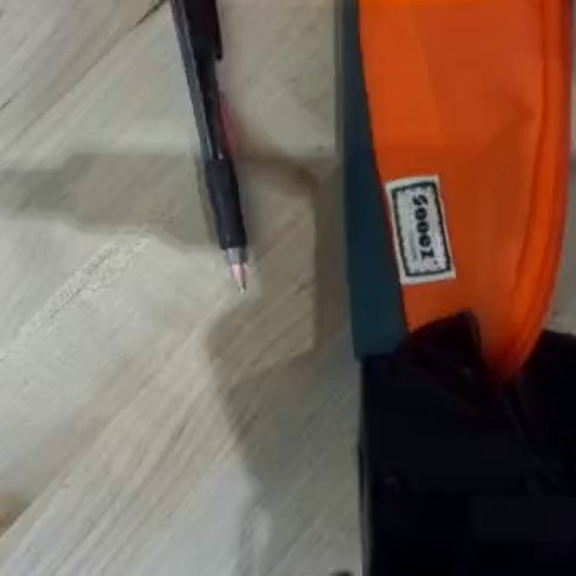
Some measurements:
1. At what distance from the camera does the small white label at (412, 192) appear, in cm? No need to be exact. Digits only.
19
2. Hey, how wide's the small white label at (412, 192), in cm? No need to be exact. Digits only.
2
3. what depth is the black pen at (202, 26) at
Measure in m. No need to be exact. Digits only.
0.22
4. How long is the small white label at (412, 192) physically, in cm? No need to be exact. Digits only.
3
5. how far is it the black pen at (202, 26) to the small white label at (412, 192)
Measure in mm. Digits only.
106
